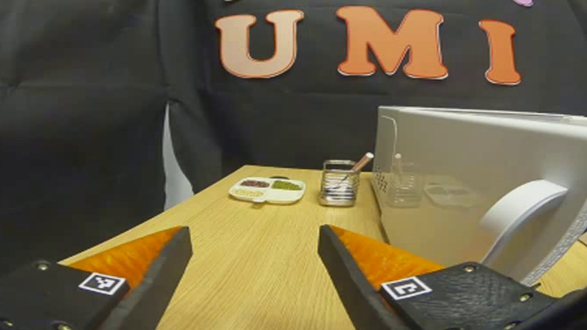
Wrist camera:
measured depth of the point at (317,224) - 21 inches
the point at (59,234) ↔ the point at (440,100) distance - 52 inches
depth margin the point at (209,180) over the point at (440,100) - 12 inches
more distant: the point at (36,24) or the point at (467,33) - The point at (467,33)
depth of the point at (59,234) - 24 inches
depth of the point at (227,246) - 17 inches
